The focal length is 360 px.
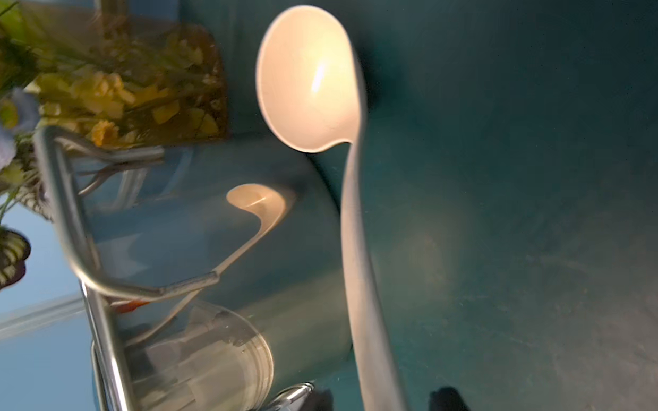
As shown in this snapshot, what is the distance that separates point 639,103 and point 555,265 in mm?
76

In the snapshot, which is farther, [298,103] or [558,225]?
[298,103]

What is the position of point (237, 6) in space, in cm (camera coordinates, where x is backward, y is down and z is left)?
(-38.4, -18.8, 9.0)

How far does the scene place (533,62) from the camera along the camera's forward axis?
159 millimetres

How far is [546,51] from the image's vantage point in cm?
15.3

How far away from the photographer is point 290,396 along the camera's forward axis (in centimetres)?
29.0

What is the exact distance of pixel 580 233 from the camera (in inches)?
6.03

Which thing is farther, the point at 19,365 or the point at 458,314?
the point at 19,365

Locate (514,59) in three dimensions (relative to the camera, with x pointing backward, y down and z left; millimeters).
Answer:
(-165, -66, -91)

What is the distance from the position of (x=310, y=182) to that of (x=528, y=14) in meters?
0.192

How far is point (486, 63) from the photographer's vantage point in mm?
178

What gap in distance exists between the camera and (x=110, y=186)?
237 millimetres

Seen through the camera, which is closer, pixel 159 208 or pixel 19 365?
pixel 159 208

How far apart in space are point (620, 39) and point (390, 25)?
0.425 feet

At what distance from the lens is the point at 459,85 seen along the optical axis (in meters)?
0.193

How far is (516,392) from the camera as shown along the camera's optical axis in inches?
7.68

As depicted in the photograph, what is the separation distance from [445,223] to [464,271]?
0.030 m
